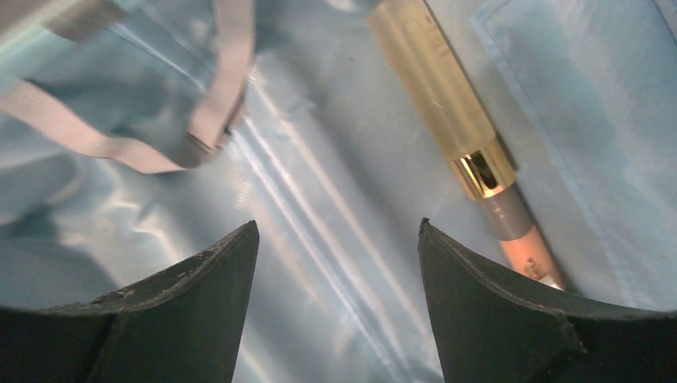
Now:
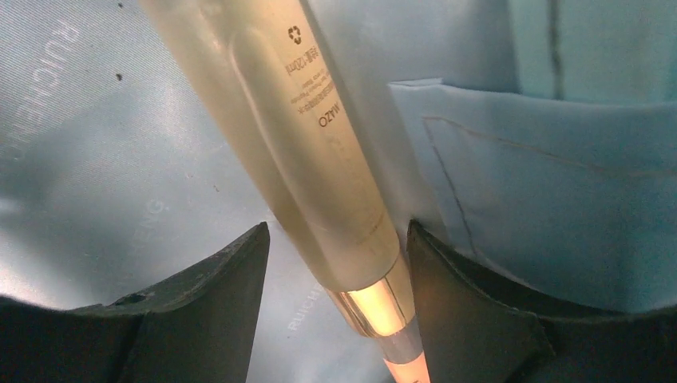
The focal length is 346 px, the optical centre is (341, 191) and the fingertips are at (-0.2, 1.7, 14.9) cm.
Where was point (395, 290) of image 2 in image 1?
[496, 159]
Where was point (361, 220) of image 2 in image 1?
[462, 110]
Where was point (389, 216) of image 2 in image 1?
[481, 109]
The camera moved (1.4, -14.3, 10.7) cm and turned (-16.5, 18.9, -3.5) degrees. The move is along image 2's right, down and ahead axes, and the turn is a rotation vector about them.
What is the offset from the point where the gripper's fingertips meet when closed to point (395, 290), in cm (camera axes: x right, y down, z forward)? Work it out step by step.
In image 1: (496, 159)
Lens distortion: small
Without the rotation = (496, 159) rotated by (16.5, -18.9, 3.5) degrees = (382, 66)
Parallax in y = 66 − 290 = -224 px
Pixels from centre = 66 − 191 = -125 px
Depth = (focal length × move down − pixels from centre × move ahead) / parallax = (346 × (-14.3) − (-125) × 10.7) / (-224) = (-4947.8 − (-1337.5)) / (-224) = -3610.3 / (-224) = 16.1 cm
Right of the camera = (x − centre x) × depth / focal length = (395 − 341) × 16.1 / 346 = 2.5 cm
Down from the camera = (y − centre y) × depth / focal length = (290 − 191) × 16.1 / 346 = 4.6 cm
From the fingertips = (right, down, depth) − fingertips = (2.5, 4.6, 16.1) − (-0.2, 1.7, 14.9) = (2.7, 2.9, 1.2) cm
If I closed now, would that point be between the fingertips? no
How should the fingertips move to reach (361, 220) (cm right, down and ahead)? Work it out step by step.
In image 1: (462, 110)
Lens distortion: small
Without the rotation = (462, 110) rotated by (16.5, -18.9, 3.5) degrees = (357, 7)
Parallax in y = 7 − 220 = -213 px
Pixels from centre = 7 − 191 = -184 px
Depth = (focal length × move down − pixels from centre × move ahead) / parallax = (346 × (-14.3) − (-184) × 10.7) / (-213) = (-4947.8 − (-1968.8)) / (-213) = -2979 / (-213) = 14.0 cm
Right of the camera = (x − centre x) × depth / focal length = (361 − 341) × 14.0 / 346 = 0.8 cm
Down from the camera = (y − centre y) × depth / focal length = (220 − 191) × 14.0 / 346 = 1.2 cm
From the fingertips = (right, down, depth) − fingertips = (0.8, 1.2, 14.0) − (-0.2, 1.7, 14.9) = (1.0, -0.5, -0.9) cm
If I closed now, would that point be between the fingertips? maybe
